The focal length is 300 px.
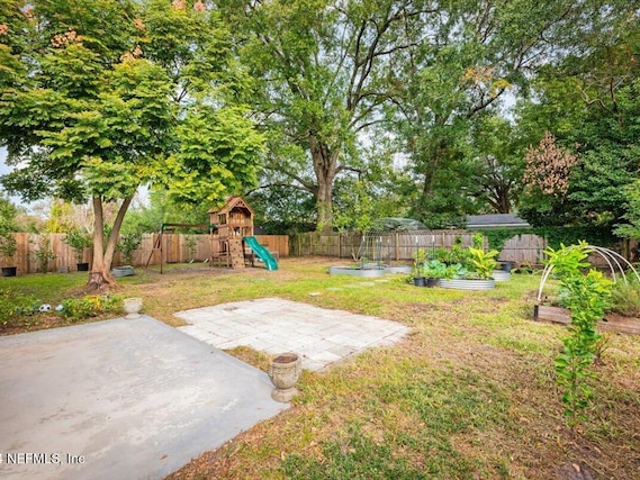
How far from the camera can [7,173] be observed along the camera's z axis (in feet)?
25.2

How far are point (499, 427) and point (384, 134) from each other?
53.1 feet

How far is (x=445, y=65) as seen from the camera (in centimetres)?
1209

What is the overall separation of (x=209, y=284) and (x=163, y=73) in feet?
16.2

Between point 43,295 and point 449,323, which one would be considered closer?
point 449,323

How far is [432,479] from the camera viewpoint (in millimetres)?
1561

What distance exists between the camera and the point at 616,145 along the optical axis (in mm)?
8382

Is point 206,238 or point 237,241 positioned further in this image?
point 206,238

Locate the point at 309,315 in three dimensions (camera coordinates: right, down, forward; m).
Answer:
(-0.16, 1.21, 4.76)

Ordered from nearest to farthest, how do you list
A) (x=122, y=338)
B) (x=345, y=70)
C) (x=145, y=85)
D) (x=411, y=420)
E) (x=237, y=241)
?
(x=411, y=420) → (x=122, y=338) → (x=145, y=85) → (x=237, y=241) → (x=345, y=70)

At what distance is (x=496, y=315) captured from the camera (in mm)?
4556

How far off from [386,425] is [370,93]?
55.2 feet

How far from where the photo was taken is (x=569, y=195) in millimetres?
8868

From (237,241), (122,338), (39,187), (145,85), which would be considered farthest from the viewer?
(237,241)

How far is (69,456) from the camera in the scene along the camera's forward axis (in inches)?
66.0

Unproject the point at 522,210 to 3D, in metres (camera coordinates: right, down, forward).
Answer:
(7.28, -1.05, 10.63)

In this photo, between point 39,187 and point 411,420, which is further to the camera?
point 39,187

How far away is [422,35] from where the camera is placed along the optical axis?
14267mm

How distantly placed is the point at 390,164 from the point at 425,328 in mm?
13141

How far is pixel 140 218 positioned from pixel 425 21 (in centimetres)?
2356

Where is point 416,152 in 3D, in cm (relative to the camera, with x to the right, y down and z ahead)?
(475, -430, 1455)

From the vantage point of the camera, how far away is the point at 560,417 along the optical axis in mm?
2061

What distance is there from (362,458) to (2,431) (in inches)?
89.8
